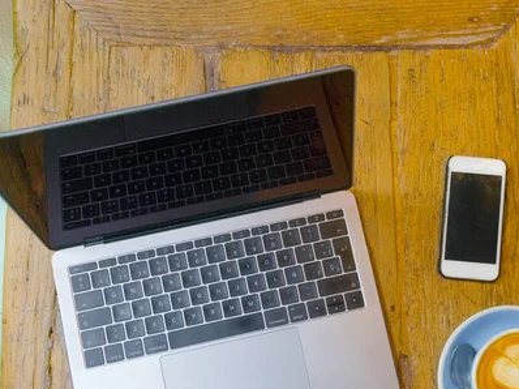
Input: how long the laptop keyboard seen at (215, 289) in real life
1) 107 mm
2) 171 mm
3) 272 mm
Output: 3
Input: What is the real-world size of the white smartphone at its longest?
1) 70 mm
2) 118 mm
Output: 2
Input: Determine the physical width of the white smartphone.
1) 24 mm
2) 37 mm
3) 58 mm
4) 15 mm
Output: 3
